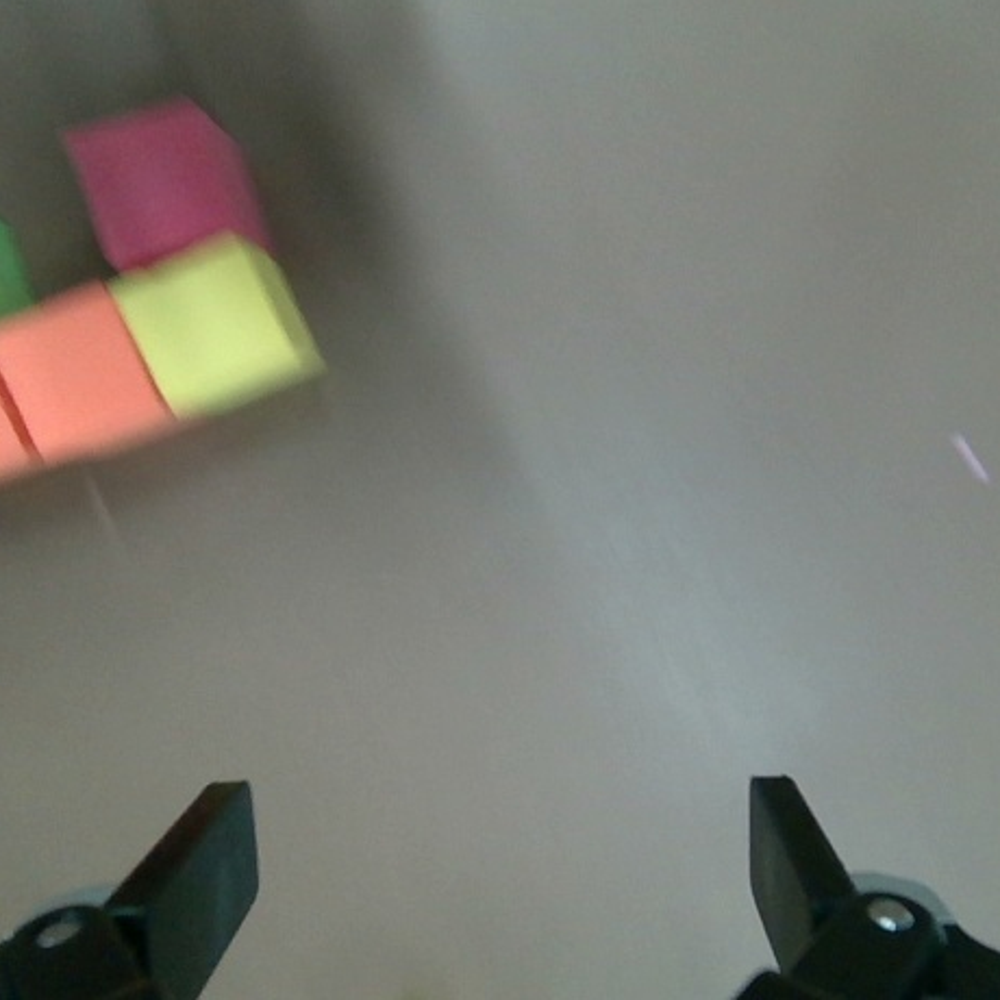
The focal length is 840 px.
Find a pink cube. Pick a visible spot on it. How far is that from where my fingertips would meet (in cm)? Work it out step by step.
Where the fingertips would meet: at (504, 787), depth ≈ 16.4 cm
Pink cube: at (166, 175), depth ≈ 37.2 cm
Forward = object depth - fingertip depth = 37.2 - 16.4 = 20.8 cm
Right of the fingertips ≈ -16.5 cm
Down from the fingertips ≈ -19.7 cm
Straight-line distance = sqrt(forward^2 + right^2 + down^2) = sqrt(20.8^2 + (-16.5)^2 + (-19.7)^2) = 33.1 cm
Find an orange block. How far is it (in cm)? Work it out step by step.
Position in the image: (68, 359)
Opposite edges: (17, 406), (135, 349)
Size in pixels = sqrt((135 - 17)^2 + (406 - 349)^2) = 131 px
Actual size ≈ 5.8 cm
Depth = focal length * actual size / size in pixels = 840 * 5.8 / 131 = 37.2 cm
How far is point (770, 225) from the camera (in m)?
0.452
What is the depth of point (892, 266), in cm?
46.0
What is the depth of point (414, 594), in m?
0.459
